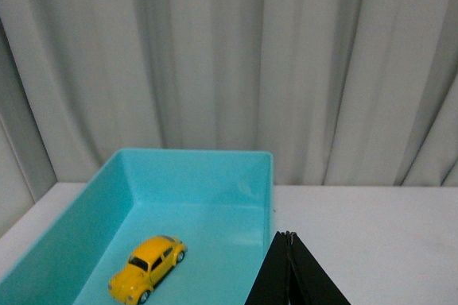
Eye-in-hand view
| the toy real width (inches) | 1.9 |
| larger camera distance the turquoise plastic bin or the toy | turquoise plastic bin |
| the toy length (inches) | 3.8 |
